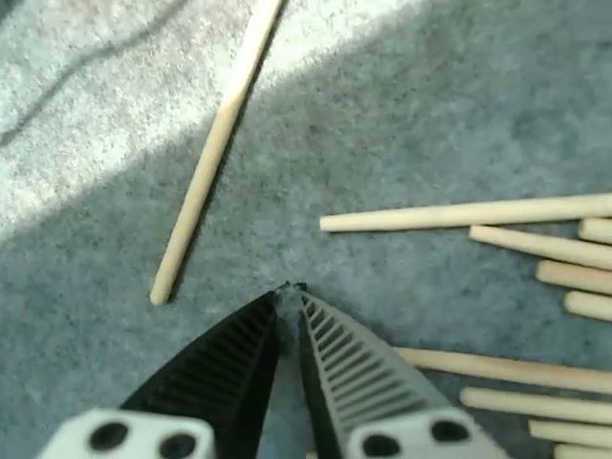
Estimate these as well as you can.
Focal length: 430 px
<question>From this vantage point, how far off is the spot at pixel (277, 293)? In inches, please. Roughly is fine. Leave out the unit.</question>
<answer>5</answer>
<question>How far from the camera would you say the spot at pixel (391, 48) is? In inches, please. Roughly is fine. Leave out the unit.</question>
<answer>4</answer>
<question>Which of the spot at pixel (390, 27) or the spot at pixel (89, 373) is the shorter distance from the camera?</question>
<answer>spot at pixel (390, 27)</answer>
<question>What's the range from the camera to the spot at pixel (183, 115)? In inches, please. Roughly is fine. Leave out the unit.</question>
<answer>5</answer>
